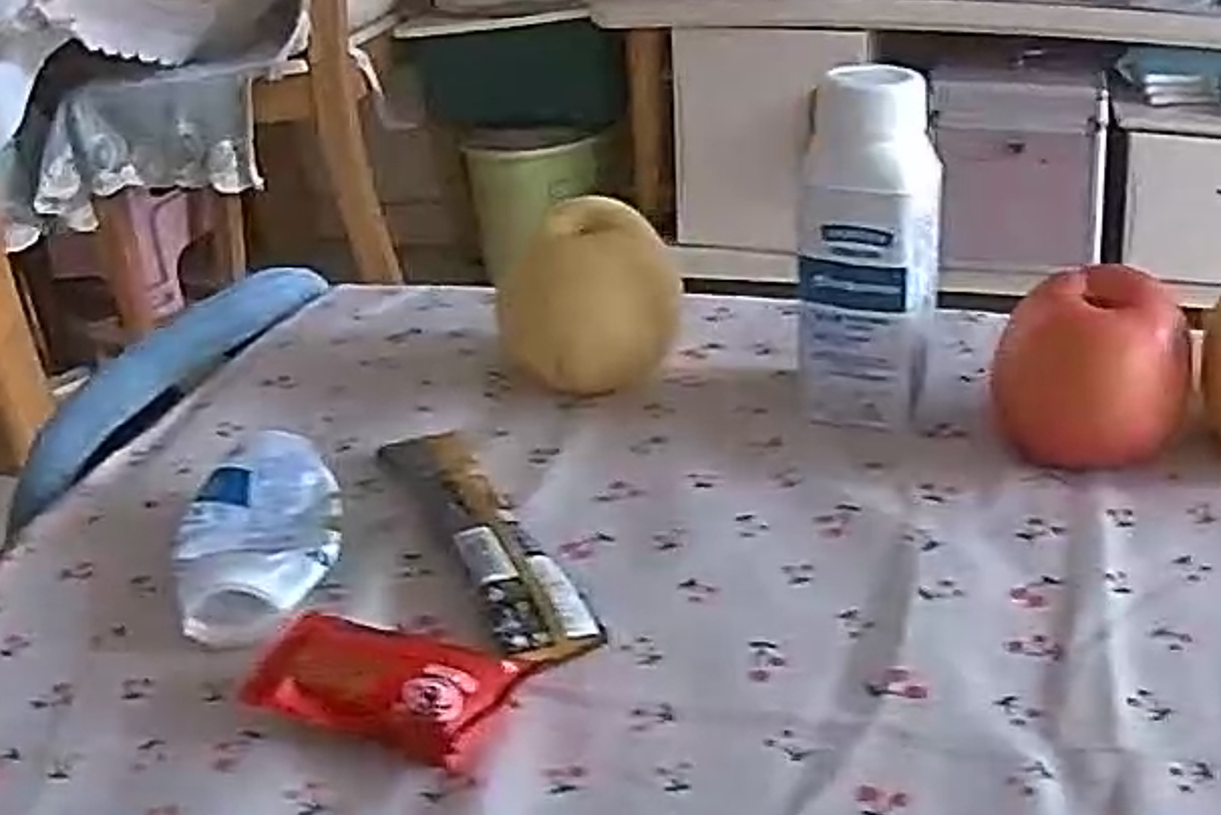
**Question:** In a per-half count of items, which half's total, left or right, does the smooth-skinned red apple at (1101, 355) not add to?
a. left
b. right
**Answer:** a

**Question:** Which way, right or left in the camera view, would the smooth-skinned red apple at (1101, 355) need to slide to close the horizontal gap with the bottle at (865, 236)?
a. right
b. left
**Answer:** b

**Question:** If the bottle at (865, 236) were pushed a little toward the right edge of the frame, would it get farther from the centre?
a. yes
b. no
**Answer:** a

